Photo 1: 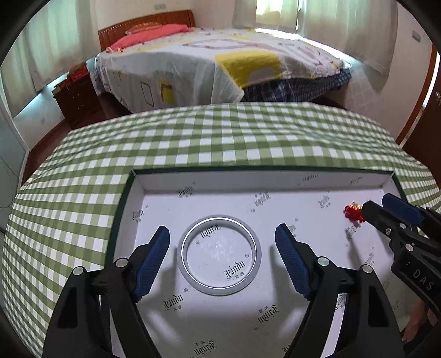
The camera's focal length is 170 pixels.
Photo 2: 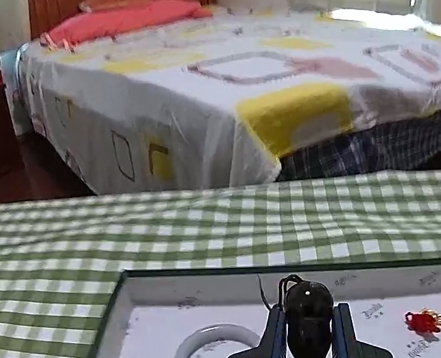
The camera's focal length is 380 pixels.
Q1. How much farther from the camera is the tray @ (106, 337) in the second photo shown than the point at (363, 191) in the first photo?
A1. 8.0 centimeters

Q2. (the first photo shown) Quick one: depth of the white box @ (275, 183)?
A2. roughly 16.0 centimeters

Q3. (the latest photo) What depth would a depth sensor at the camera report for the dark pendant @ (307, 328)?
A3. roughly 11.6 centimeters

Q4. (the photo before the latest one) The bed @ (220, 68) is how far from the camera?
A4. roughly 28.1 centimeters

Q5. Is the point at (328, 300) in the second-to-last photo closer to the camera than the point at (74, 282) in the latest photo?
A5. yes

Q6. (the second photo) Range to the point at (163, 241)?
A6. roughly 38.0 centimeters

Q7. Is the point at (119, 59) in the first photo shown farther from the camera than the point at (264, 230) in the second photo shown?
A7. yes

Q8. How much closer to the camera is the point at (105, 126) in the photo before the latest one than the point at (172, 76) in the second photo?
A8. 39.6 centimeters

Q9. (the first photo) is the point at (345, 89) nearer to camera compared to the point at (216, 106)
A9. no

